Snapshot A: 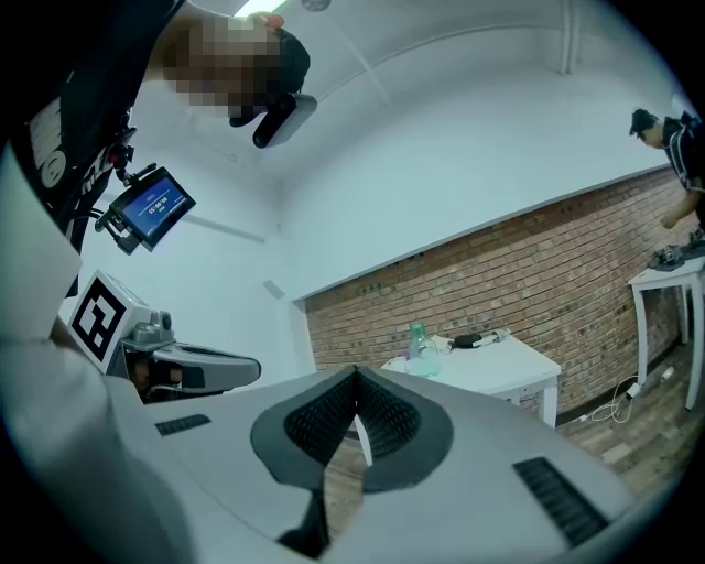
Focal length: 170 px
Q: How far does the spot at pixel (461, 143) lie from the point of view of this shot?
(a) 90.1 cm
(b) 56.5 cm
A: (a) 90.1 cm
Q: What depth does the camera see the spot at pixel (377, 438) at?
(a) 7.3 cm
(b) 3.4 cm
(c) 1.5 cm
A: (a) 7.3 cm
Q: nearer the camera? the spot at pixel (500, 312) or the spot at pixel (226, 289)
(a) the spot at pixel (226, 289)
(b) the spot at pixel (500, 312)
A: (b) the spot at pixel (500, 312)
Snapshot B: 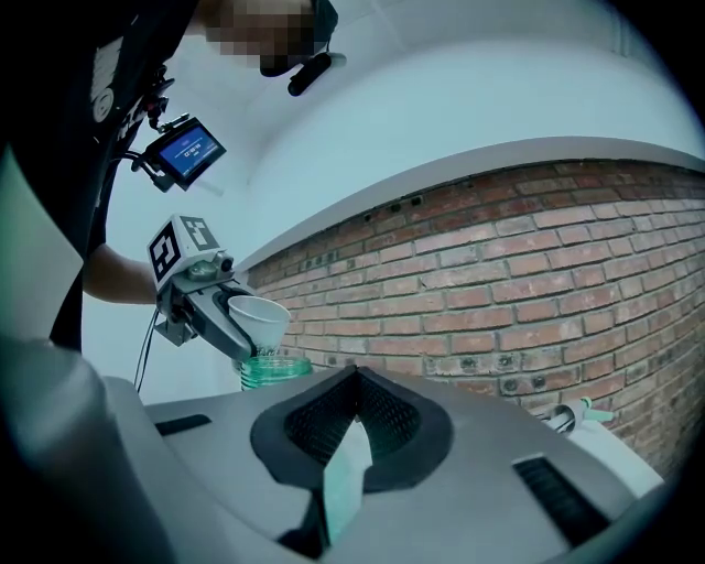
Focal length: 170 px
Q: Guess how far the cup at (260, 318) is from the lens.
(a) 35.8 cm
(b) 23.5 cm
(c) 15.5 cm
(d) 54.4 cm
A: (c) 15.5 cm
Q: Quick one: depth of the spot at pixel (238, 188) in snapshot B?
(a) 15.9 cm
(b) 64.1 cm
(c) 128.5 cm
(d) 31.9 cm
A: (c) 128.5 cm
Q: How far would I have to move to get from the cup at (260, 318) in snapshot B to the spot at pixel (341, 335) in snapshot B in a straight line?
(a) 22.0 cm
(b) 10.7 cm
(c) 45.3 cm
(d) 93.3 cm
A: (c) 45.3 cm
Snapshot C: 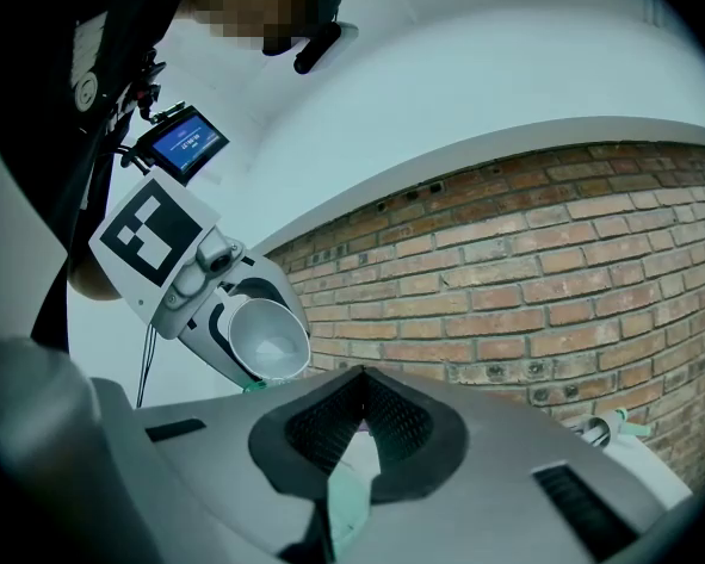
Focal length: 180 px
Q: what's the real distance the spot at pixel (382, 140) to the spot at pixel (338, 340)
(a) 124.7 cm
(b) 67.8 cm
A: (b) 67.8 cm
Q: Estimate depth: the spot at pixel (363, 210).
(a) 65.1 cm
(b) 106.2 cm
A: (a) 65.1 cm
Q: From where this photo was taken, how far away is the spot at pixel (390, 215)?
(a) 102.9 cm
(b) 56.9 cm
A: (b) 56.9 cm
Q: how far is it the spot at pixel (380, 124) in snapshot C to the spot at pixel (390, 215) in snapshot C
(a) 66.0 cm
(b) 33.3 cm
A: (b) 33.3 cm
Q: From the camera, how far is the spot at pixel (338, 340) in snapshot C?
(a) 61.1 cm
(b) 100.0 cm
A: (a) 61.1 cm
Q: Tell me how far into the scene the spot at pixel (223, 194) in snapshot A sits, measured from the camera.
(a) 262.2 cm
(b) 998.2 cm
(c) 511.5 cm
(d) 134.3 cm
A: (d) 134.3 cm
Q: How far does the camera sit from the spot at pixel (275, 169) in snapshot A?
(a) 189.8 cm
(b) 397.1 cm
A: (a) 189.8 cm
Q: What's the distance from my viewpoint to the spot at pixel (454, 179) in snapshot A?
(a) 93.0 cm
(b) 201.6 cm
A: (a) 93.0 cm
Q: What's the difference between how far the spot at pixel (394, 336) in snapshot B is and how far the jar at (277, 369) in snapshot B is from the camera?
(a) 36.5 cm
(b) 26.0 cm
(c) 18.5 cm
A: (a) 36.5 cm
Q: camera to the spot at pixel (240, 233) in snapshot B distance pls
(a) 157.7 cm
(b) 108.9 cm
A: (b) 108.9 cm
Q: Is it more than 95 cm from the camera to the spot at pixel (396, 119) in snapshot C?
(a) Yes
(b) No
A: (b) No
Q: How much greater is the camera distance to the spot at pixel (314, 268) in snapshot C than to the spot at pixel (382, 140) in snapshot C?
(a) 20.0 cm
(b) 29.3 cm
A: (b) 29.3 cm
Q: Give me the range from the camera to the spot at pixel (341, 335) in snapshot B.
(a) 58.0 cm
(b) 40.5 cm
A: (a) 58.0 cm
